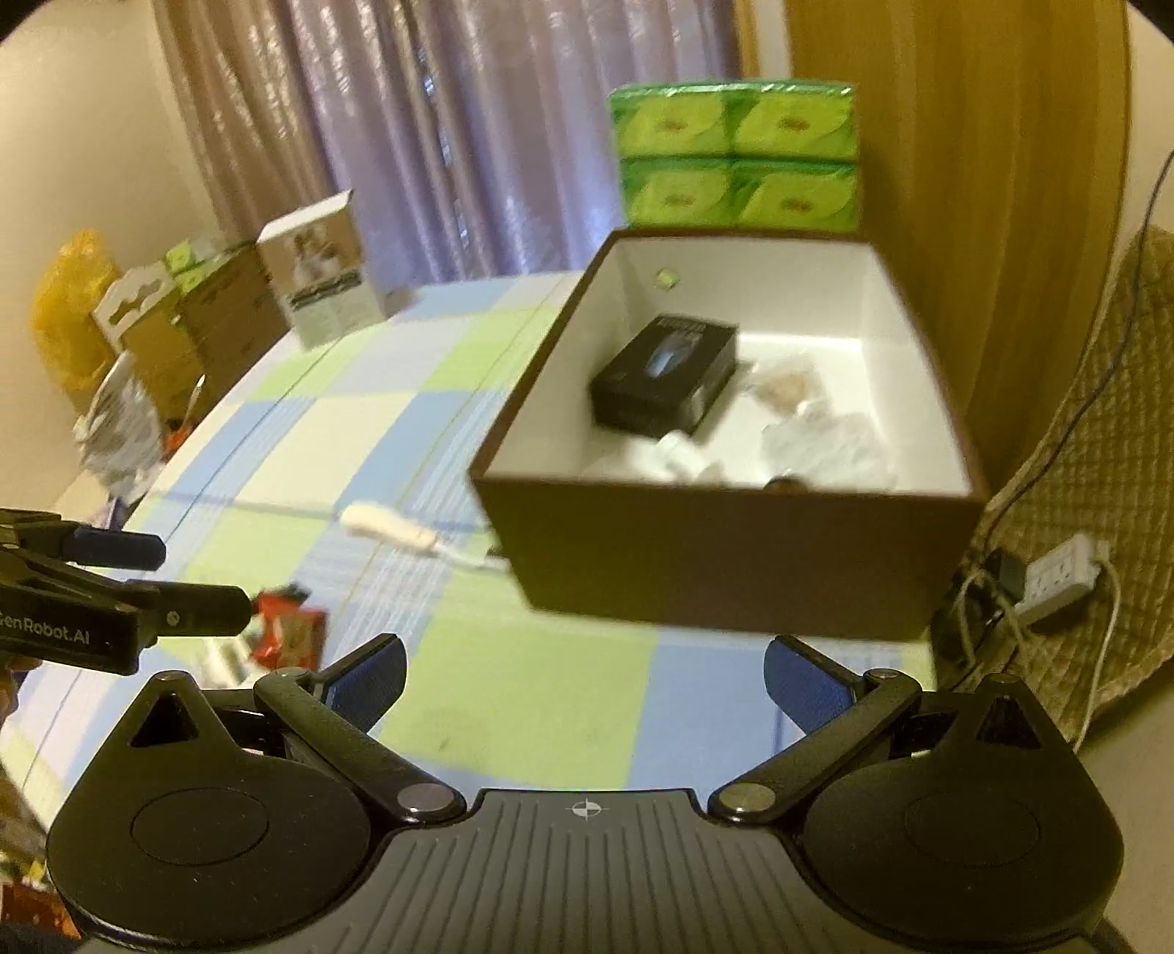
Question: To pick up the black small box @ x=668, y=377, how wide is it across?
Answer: About 9.6cm across.

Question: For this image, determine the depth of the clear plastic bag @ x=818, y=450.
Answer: Its depth is about 36.5cm.

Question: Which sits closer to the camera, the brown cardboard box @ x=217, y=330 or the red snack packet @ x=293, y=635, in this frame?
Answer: I'd say the red snack packet.

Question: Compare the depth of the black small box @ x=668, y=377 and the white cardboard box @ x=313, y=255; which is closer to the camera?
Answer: That would be the black small box.

